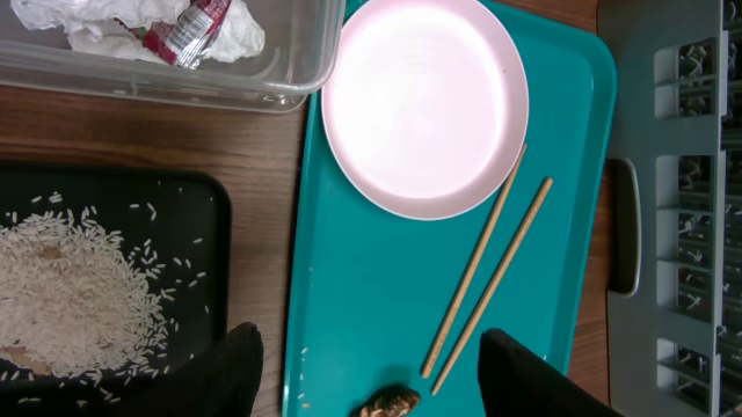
The teal tray at (379, 262), left or right of the fingertips, and how much (cm)?
0.6 centimetres right.

Distance, please: fingertips to the black tray at (187, 196). Report lengths in cm.
22.4 centimetres.

How far forward until the jaws are level with the teal tray at (379, 262) (cm)?
20.5 centimetres.

